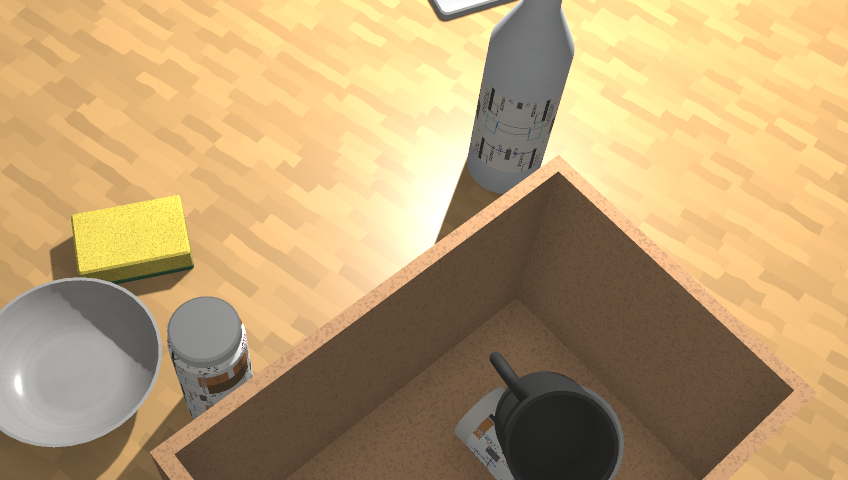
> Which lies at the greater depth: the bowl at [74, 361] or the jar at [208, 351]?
The bowl.
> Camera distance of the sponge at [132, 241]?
96.8 centimetres.
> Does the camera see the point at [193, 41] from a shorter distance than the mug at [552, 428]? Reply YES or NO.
NO.
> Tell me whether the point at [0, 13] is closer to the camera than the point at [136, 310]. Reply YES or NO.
NO.
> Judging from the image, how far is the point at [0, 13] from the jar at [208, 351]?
56.1 centimetres.
